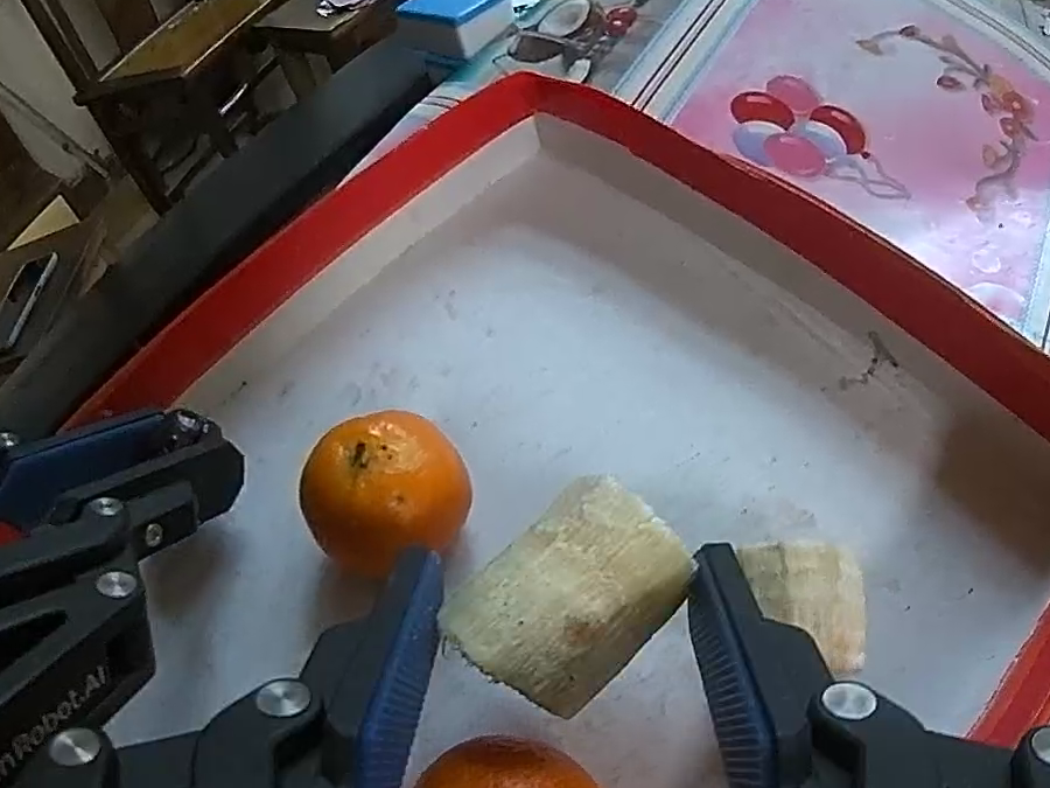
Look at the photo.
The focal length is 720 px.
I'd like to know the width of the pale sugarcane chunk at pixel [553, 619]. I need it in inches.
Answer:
1.4 inches.
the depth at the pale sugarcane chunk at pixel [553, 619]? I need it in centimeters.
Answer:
10.2 centimeters.
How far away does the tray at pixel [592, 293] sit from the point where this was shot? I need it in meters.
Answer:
0.190 meters.
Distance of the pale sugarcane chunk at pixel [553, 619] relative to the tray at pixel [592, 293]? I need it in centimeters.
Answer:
10.6 centimeters.
